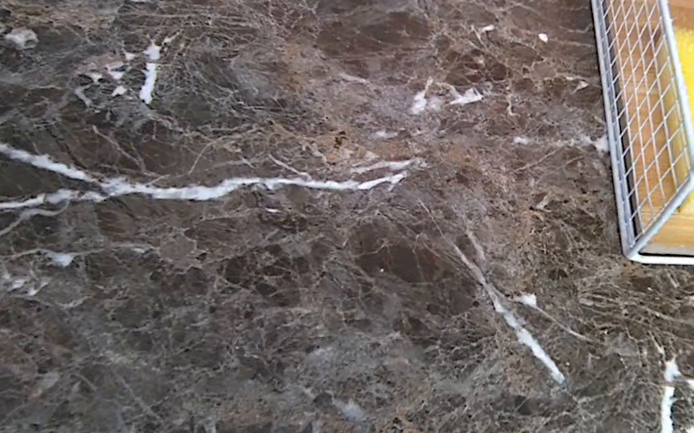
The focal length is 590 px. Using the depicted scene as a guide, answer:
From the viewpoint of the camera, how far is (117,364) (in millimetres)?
294

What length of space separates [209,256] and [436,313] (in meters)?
0.11

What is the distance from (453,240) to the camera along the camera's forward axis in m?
0.31

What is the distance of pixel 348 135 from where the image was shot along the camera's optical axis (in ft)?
1.13

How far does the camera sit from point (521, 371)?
274 millimetres

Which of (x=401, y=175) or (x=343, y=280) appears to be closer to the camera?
(x=343, y=280)

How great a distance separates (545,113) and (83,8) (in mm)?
275

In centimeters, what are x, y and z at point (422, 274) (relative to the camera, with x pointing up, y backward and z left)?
(-2.7, -30.2, -4.0)

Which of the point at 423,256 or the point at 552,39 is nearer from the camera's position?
the point at 423,256

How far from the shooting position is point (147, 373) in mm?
291

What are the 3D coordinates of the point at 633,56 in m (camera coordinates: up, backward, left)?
(0.094, -0.340, -0.177)

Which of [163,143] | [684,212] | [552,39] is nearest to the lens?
[684,212]

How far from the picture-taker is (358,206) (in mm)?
322

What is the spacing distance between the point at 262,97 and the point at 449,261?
0.14 meters

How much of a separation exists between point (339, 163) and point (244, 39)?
99 mm

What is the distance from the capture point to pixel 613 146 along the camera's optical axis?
1.076 feet

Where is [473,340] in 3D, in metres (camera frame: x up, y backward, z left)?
(-0.057, -0.284, -0.062)

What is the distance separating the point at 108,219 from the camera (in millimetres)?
328

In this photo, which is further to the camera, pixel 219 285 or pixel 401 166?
pixel 401 166

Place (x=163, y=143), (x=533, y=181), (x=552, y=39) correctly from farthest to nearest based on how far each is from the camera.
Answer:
1. (x=552, y=39)
2. (x=163, y=143)
3. (x=533, y=181)

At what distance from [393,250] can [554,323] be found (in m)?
0.09

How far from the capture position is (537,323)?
28.5 centimetres
